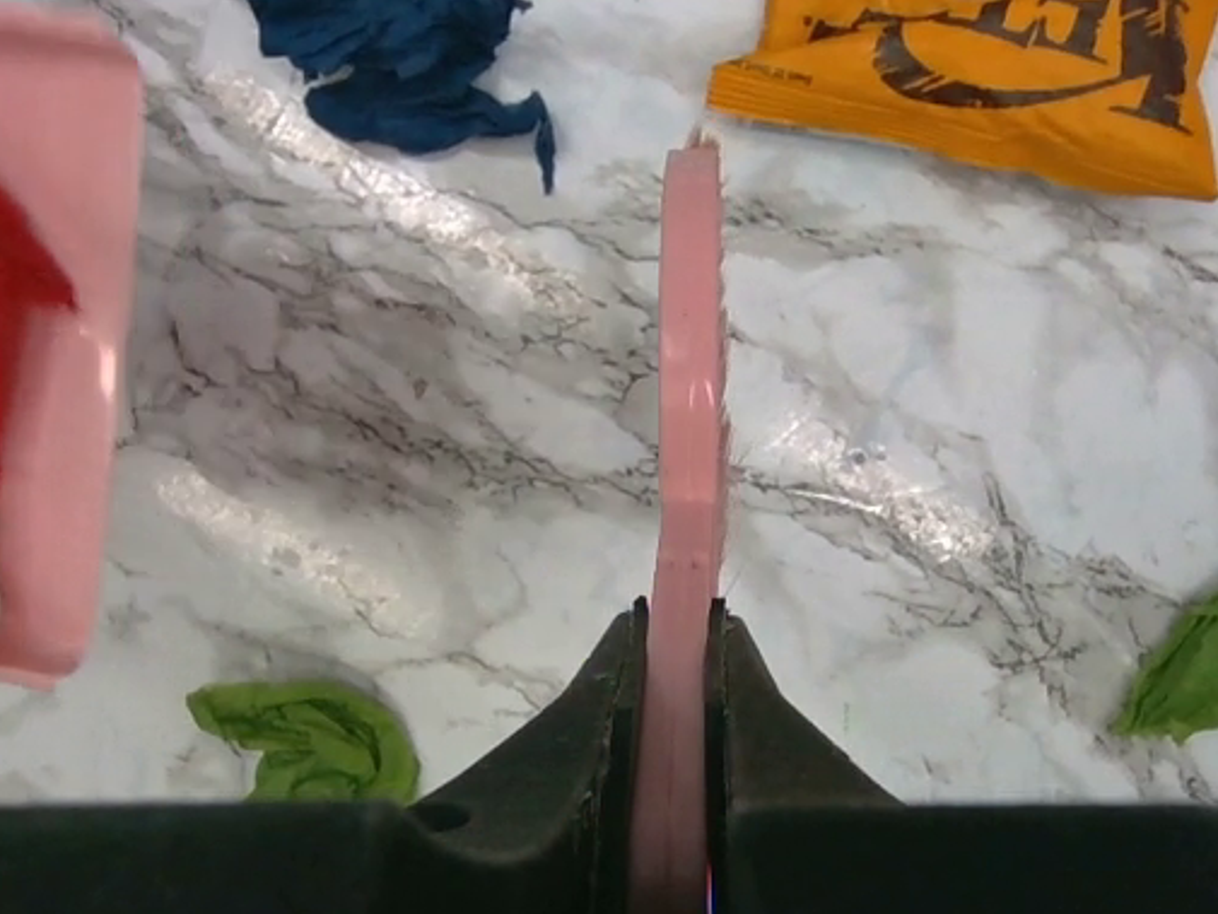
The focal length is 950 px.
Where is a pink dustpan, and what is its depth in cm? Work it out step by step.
Position in the image: (44, 88)
Edge pixels: (43, 13), (43, 686)
Apparent span = 686 - 13 = 673 px
Physical span ~ 14.9 cm
Distance from the camera = focal length * physical span / apparent span = 950 * 14.9 / 673 = 21.0 cm
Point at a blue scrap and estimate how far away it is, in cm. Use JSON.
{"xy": [403, 27], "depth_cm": 31.4}
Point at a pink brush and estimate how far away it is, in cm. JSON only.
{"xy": [693, 321], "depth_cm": 16.3}
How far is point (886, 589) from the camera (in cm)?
36.0
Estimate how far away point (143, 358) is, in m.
0.344
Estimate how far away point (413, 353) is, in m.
0.347
